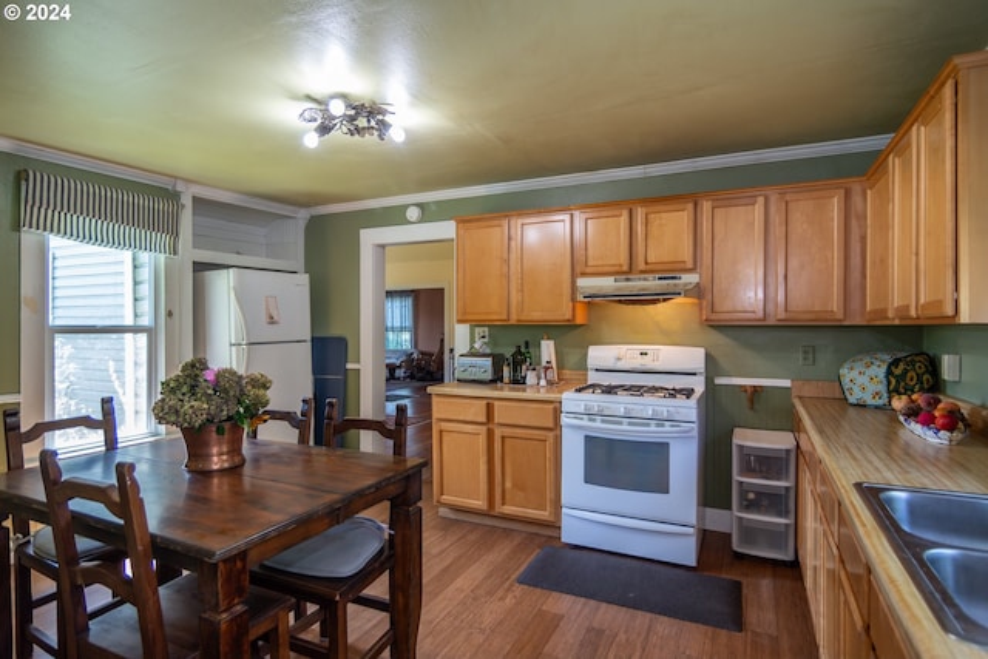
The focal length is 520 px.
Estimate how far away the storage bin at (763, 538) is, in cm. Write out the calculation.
Opposite edges: (732, 535), (794, 541)
Physical span ≈ 34.9 cm
Span in pixels = √((794 − 732)² + (541 − 535)²) = 62 px
Distance from the camera = focal length × physical span ÷ span in pixels = 520 × 34.9 ÷ 62 = 292.7 cm
